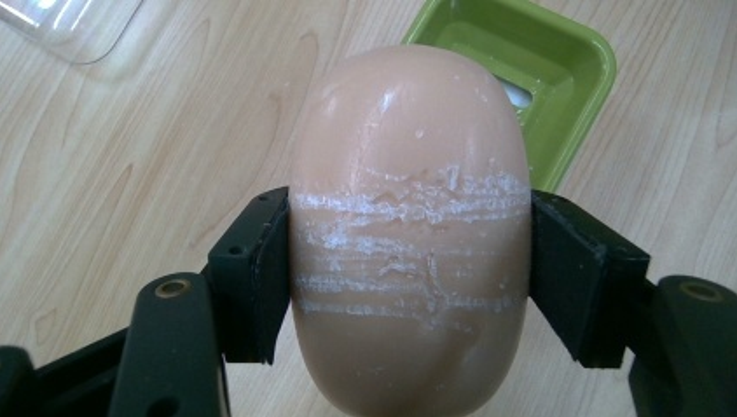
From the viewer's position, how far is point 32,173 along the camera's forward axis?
22.9 cm

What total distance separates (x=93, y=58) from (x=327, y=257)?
0.248 m

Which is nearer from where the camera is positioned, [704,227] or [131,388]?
[131,388]

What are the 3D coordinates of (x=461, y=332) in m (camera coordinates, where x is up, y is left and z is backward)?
(-0.025, -0.019, -0.077)

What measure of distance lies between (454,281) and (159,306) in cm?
5.4

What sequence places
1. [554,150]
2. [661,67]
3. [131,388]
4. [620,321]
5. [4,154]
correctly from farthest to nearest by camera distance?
[4,154] → [661,67] → [554,150] → [620,321] → [131,388]

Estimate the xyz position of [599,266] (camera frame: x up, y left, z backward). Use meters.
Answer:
(-0.010, -0.041, -0.067)

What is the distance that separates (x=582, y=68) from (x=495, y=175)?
0.453 ft

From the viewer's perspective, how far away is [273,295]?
0.078m

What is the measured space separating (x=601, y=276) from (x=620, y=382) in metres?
0.157

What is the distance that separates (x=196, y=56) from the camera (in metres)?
0.227

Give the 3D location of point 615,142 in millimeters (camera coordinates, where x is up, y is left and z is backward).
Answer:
(35, -128, -196)

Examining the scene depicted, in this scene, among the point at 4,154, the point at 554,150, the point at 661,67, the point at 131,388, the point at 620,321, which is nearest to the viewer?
the point at 131,388

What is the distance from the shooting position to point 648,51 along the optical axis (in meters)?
0.201

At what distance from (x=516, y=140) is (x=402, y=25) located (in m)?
0.162

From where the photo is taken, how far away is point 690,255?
186 millimetres

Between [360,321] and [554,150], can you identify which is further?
[554,150]

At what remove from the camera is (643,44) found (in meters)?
0.202

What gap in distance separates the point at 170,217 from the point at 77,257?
61 mm

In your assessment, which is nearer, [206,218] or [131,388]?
[131,388]

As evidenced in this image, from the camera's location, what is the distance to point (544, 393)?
0.605 feet

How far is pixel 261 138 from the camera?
21.7 centimetres

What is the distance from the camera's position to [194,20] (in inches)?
9.08
